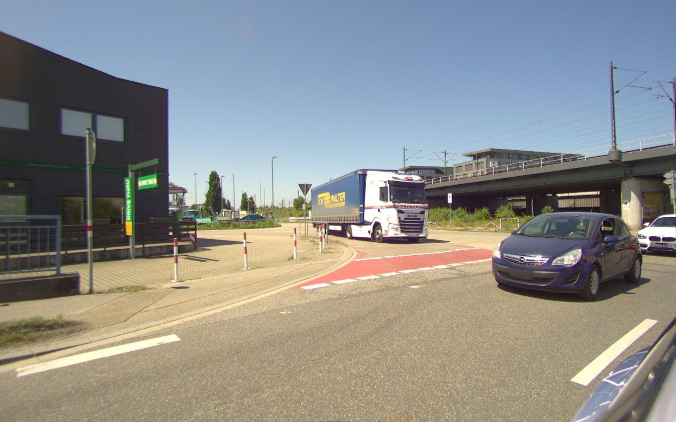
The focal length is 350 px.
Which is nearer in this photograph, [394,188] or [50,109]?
[50,109]

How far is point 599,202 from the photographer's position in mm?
65803

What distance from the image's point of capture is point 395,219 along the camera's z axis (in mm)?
17864

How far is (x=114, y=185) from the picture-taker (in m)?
15.1

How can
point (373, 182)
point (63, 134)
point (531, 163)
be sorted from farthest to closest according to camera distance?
point (531, 163) → point (373, 182) → point (63, 134)

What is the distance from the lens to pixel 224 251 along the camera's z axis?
47.1ft

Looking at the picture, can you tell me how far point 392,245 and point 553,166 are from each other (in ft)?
106

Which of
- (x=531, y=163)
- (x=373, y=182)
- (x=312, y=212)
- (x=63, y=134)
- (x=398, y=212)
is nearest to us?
(x=63, y=134)

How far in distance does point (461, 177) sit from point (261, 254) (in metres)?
50.5

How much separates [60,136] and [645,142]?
136 feet

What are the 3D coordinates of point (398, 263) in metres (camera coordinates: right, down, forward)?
(1.82, 1.53, 9.83)

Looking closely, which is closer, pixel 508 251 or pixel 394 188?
pixel 508 251

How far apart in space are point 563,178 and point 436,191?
2677 cm

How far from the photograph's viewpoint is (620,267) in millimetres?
6597

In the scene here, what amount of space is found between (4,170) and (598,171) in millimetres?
46045

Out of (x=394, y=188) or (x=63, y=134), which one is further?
(x=394, y=188)

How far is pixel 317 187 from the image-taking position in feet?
102

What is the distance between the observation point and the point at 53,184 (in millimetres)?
13551

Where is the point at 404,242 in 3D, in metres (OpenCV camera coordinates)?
(3.67, 1.81, 18.23)

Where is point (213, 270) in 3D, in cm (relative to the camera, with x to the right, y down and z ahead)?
(-340, 173, 994)

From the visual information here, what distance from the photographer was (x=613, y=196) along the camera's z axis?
53.7 metres

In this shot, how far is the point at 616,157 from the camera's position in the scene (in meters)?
31.7

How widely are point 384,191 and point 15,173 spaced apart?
625 inches
